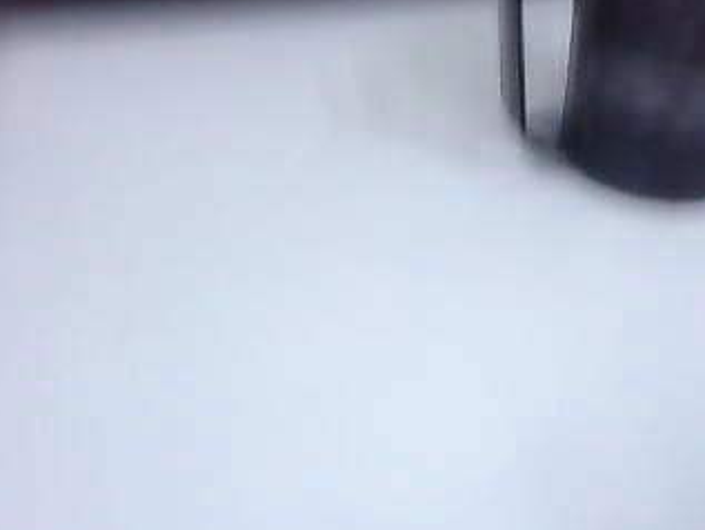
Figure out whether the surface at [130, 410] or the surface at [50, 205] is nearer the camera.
the surface at [130, 410]

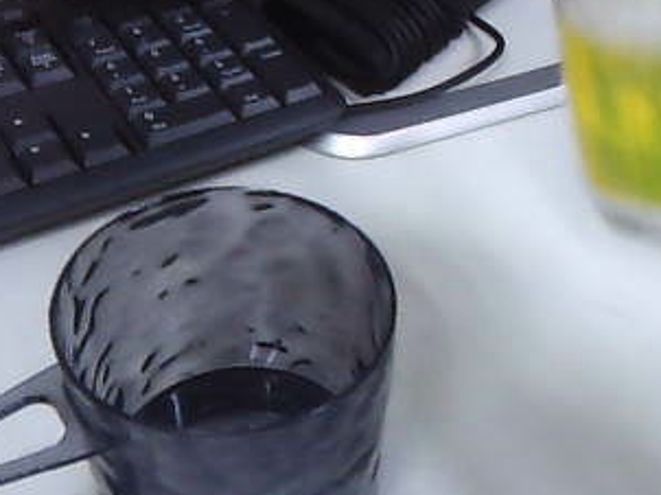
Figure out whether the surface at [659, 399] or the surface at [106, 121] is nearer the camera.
the surface at [659, 399]

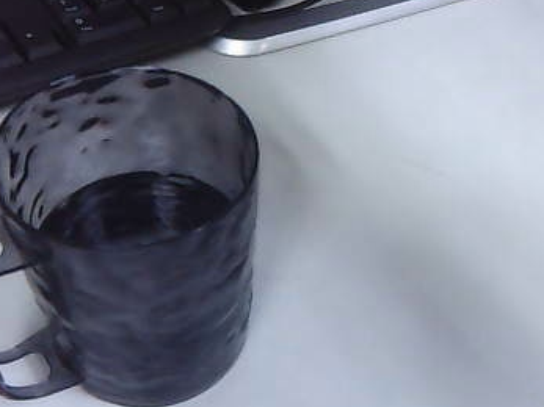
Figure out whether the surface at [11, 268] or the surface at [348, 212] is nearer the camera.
the surface at [11, 268]

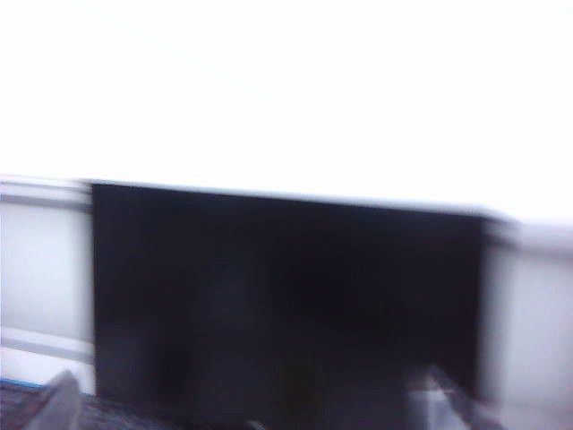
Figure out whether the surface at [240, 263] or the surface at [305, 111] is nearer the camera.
the surface at [240, 263]

